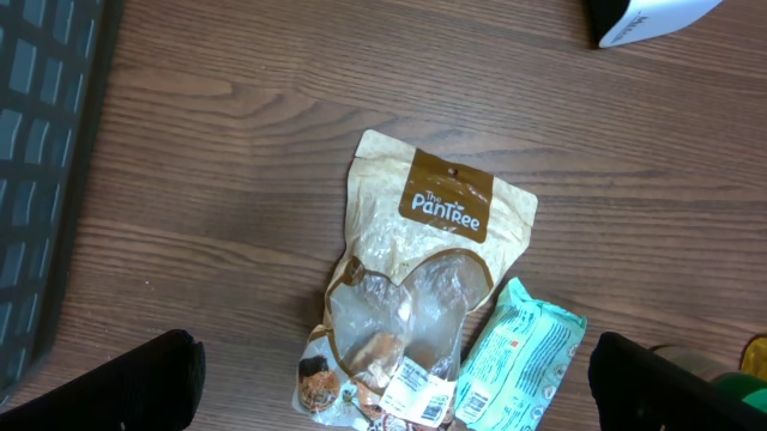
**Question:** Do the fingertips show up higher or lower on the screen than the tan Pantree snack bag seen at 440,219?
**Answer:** lower

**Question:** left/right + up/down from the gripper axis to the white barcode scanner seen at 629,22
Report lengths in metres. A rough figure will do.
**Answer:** right by 0.18 metres, then up by 0.08 metres

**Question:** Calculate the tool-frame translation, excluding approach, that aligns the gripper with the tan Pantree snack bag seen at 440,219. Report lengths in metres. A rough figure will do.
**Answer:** right by 0.04 metres, then down by 0.06 metres

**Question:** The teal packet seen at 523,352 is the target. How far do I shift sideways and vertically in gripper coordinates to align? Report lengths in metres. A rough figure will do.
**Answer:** right by 0.11 metres, then down by 0.16 metres

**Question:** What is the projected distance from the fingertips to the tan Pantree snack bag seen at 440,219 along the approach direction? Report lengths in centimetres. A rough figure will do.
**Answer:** approx. 18 centimetres

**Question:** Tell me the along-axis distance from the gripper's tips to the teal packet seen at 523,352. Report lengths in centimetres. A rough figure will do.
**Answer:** approx. 15 centimetres

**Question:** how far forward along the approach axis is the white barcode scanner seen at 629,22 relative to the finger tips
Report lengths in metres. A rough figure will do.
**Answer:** approx. 0.26 metres

